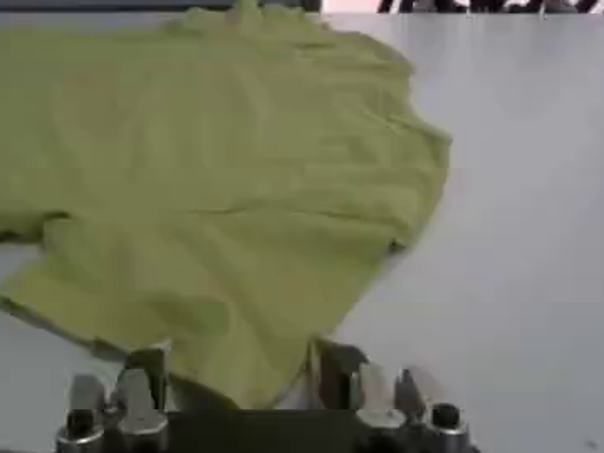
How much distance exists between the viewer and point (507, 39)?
593mm

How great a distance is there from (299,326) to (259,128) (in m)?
0.200

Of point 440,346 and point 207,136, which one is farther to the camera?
point 207,136

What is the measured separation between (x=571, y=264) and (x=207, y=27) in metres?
0.449

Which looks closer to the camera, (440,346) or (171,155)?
(440,346)

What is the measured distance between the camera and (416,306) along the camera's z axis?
265 millimetres

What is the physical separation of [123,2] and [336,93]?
791 mm

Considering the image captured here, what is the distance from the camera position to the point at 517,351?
24.5 centimetres

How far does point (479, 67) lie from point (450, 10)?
65.4 cm

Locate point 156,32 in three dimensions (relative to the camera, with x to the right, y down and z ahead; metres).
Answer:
(-0.156, -0.207, 0.586)

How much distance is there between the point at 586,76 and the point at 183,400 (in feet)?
1.504

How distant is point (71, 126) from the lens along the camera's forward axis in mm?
401

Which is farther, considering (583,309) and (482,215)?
(482,215)

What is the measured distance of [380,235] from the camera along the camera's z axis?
293 millimetres

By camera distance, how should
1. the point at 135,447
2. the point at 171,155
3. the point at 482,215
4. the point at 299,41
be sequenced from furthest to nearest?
the point at 299,41
the point at 171,155
the point at 482,215
the point at 135,447

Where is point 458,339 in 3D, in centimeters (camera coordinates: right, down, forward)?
(6.7, 4.9, 24.9)

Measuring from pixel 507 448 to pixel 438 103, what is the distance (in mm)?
306

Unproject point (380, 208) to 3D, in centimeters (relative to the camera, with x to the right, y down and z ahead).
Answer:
(4.3, -1.0, 32.4)

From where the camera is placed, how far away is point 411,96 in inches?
18.34

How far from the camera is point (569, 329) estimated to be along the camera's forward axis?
258 mm

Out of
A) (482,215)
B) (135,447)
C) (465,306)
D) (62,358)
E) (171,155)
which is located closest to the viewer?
(135,447)

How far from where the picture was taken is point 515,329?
256 millimetres

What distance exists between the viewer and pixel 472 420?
0.705 ft
